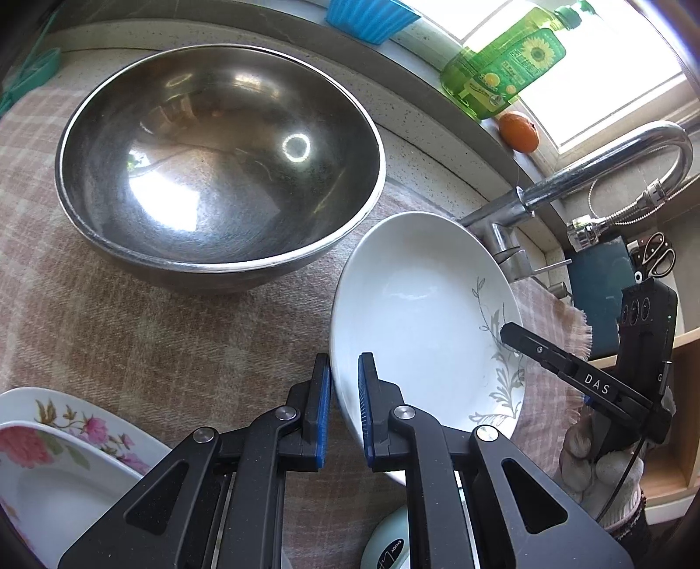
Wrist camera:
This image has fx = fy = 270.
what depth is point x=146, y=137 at 8.8 centimetres.
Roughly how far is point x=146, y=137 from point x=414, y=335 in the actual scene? 19.5 centimetres.
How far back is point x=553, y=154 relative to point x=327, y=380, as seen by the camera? 30.5 centimetres.
